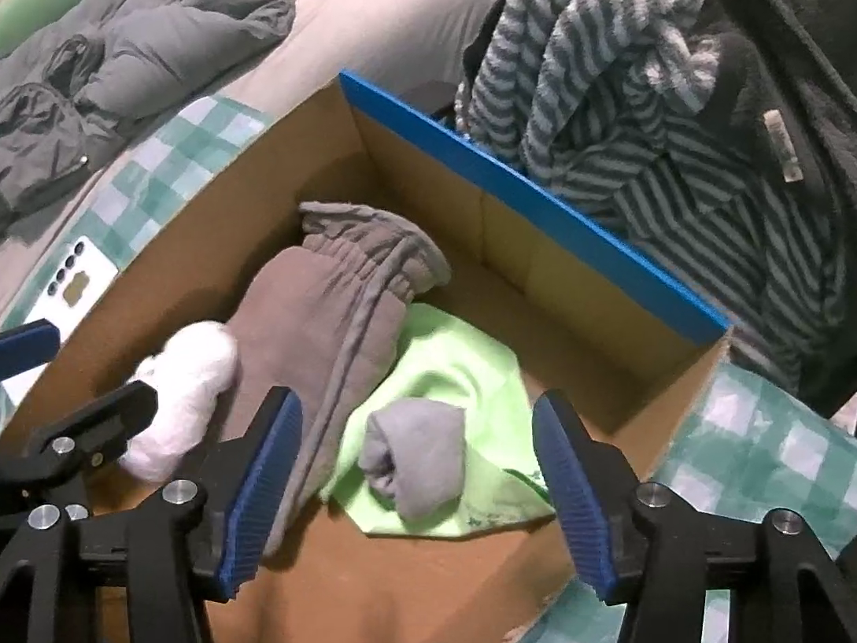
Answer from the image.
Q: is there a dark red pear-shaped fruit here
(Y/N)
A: N.
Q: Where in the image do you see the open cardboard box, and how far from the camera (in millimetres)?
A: (514, 208), 214 mm
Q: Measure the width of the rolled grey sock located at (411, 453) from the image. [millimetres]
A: 54 mm or so.
